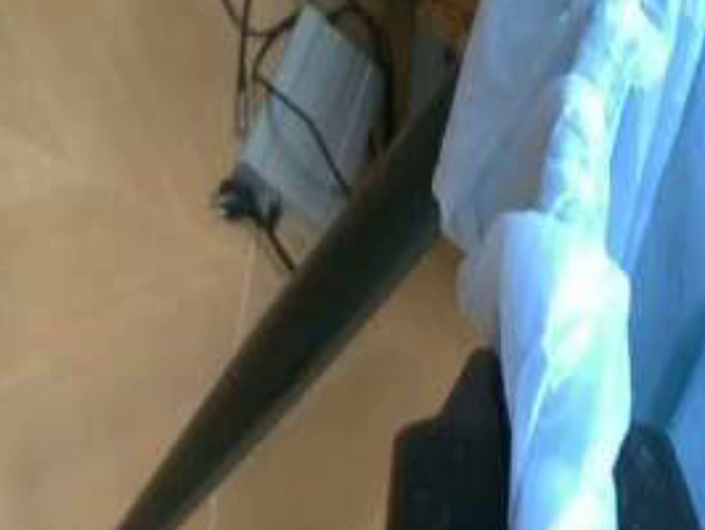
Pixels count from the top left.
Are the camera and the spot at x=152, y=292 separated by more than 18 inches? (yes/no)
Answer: Yes.
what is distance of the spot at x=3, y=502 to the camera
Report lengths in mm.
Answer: 813 millimeters.
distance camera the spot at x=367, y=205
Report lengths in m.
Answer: 0.474 meters.
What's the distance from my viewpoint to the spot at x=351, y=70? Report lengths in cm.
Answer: 120.3 centimeters.
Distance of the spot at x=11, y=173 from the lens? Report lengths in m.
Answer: 0.949 meters.
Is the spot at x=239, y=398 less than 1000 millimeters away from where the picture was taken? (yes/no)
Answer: Yes.
